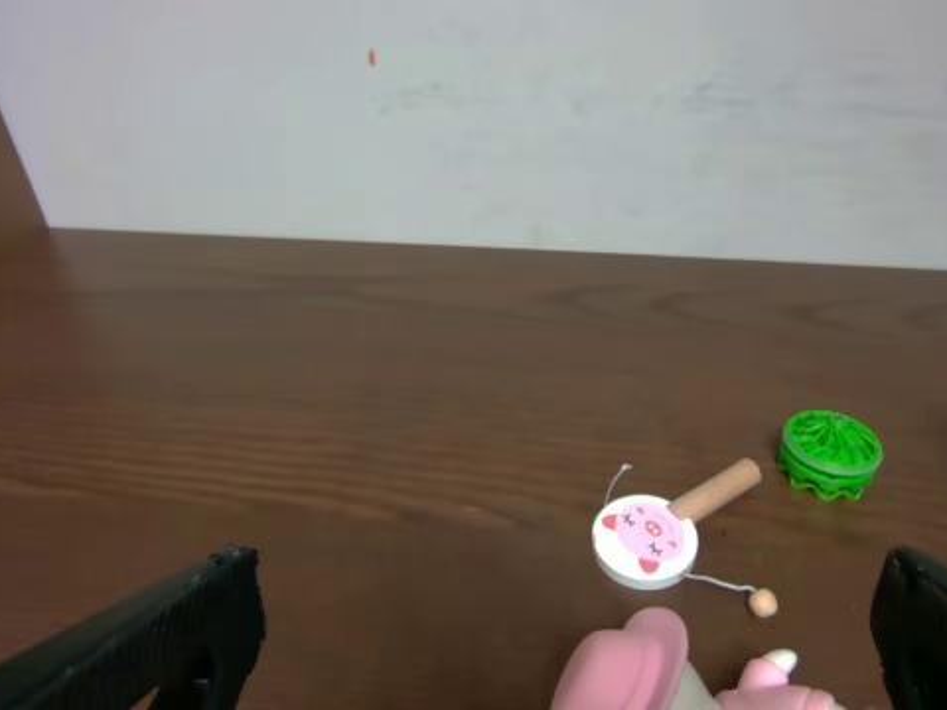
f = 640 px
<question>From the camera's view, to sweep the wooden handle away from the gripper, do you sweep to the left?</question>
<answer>no</answer>
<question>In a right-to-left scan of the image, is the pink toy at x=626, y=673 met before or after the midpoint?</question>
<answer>before</answer>
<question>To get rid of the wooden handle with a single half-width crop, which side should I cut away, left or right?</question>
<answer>right</answer>
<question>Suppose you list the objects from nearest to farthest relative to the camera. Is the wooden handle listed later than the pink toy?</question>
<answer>yes</answer>
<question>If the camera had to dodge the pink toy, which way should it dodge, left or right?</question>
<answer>left</answer>
